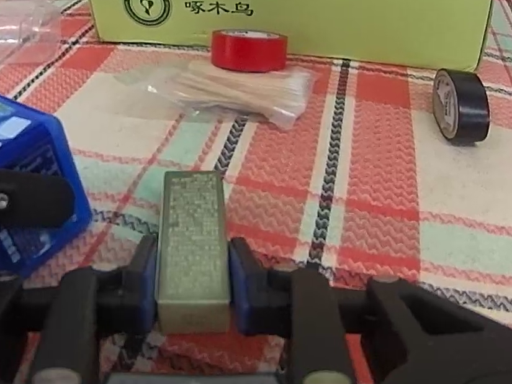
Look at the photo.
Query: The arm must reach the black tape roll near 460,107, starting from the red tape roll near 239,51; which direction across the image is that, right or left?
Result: Right
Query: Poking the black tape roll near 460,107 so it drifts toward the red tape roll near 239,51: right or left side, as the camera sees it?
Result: Right
